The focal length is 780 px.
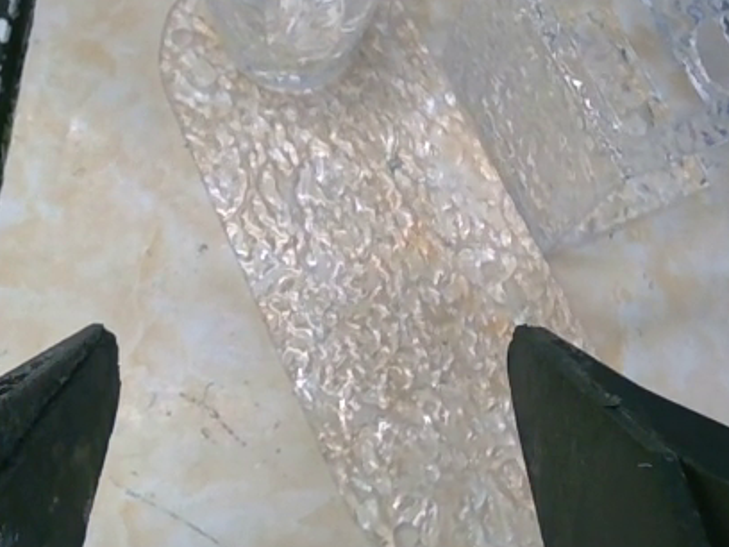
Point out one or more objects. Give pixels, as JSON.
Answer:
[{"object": "clear tray", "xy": [385, 267]}]

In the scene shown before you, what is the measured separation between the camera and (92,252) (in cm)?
31.0

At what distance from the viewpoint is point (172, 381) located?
29.9 centimetres

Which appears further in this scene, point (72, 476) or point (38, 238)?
point (38, 238)

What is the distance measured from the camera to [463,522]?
0.297 metres

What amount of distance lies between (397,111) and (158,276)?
0.416ft

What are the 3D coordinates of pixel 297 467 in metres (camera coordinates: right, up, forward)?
(-0.026, -0.073, 0.296)

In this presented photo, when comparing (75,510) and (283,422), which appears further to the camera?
(283,422)

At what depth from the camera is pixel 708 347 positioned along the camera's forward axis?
32.9 centimetres

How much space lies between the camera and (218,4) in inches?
11.19

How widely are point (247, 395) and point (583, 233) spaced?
0.158 m

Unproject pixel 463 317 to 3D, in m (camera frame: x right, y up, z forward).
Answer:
(0.040, -0.018, 0.320)

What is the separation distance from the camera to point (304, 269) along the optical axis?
1.042 feet

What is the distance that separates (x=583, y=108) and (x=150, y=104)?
0.182 m

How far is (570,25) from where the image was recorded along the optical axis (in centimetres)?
27.1

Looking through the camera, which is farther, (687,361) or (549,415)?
(687,361)

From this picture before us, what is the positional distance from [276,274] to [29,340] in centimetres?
10.0

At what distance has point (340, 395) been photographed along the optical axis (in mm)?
305
